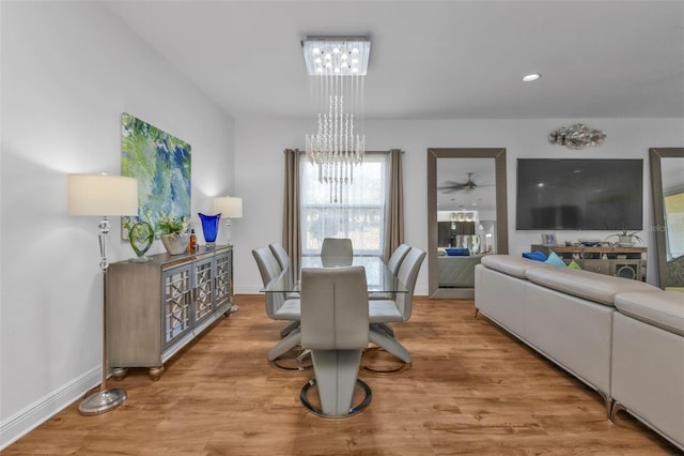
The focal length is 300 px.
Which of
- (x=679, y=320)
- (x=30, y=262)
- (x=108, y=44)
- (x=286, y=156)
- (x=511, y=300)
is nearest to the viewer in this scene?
(x=679, y=320)

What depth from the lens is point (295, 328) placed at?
280 cm

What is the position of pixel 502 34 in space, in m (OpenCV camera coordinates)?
(1.36, -1.63, 2.51)

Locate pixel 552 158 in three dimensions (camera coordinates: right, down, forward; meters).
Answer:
(3.28, -1.08, 4.62)

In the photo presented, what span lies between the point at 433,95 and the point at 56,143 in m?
3.67

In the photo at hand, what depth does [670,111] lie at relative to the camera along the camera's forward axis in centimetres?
426

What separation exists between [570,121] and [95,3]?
231 inches

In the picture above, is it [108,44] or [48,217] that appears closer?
[48,217]

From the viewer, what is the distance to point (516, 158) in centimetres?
464

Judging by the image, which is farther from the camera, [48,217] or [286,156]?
[286,156]

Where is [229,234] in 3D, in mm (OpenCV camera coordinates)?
(-1557, 96, 4094)

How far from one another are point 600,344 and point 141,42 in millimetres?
4104

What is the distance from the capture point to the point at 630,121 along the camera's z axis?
15.0 ft

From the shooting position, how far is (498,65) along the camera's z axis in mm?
3021

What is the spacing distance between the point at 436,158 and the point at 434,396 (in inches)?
139

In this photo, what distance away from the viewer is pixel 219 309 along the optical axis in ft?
10.7

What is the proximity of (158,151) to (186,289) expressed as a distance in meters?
1.33

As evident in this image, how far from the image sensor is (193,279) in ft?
8.79

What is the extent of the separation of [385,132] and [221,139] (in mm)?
2440

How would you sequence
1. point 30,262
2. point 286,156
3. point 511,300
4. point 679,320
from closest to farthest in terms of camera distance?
point 679,320, point 30,262, point 511,300, point 286,156

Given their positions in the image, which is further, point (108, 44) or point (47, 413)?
point (108, 44)

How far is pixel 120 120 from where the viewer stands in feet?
7.67

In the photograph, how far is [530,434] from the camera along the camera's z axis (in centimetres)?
162
